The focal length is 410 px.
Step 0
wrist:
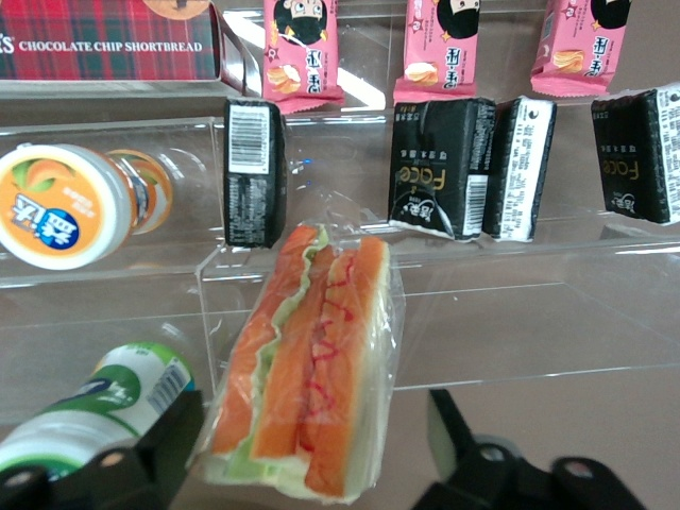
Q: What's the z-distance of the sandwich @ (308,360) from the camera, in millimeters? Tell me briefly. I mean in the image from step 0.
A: Estimated at 136 mm.
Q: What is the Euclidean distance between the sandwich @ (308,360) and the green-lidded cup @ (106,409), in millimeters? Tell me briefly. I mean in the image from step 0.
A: Approximately 84 mm.
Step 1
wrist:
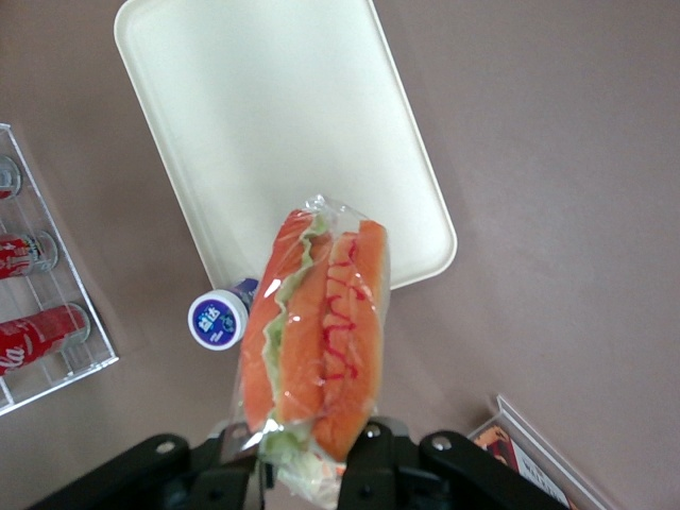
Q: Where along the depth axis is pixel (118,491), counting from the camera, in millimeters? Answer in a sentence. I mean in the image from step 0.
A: Pixel (118,491) sits about 83 mm away.
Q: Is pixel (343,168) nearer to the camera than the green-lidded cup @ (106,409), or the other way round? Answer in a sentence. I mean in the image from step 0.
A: I'd say the green-lidded cup @ (106,409).
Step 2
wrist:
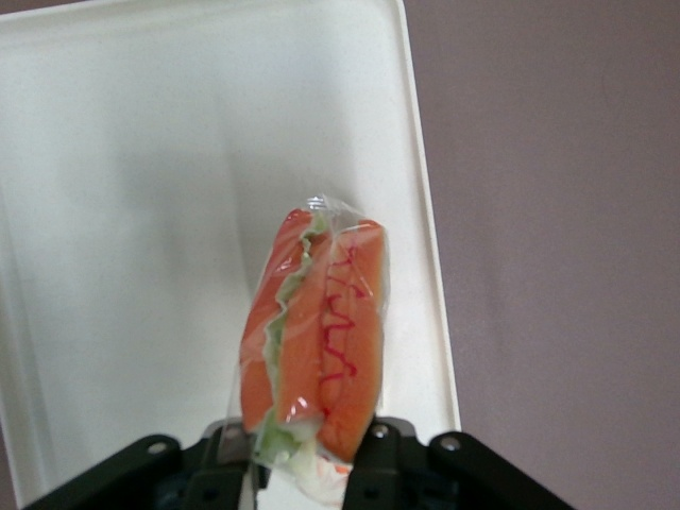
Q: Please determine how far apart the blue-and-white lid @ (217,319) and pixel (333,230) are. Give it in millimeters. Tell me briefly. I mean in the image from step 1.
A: ~238 mm
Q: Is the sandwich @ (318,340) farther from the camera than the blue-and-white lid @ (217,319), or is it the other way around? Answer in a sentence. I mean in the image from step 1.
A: The blue-and-white lid is the farther one.
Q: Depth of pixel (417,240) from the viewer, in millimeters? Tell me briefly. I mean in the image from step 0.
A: About 240 mm from the camera.
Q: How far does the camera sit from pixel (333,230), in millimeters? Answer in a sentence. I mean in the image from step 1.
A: I'd estimate 181 mm.
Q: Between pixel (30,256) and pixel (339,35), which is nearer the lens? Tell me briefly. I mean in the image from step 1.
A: Going with pixel (339,35).
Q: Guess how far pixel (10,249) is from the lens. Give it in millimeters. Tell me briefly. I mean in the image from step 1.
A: About 439 mm.
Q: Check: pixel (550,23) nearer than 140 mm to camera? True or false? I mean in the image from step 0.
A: false
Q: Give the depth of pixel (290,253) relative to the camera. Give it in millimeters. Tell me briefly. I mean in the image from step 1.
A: 170 mm from the camera.
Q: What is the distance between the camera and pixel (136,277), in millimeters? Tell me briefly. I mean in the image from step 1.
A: Roughly 489 mm from the viewpoint.
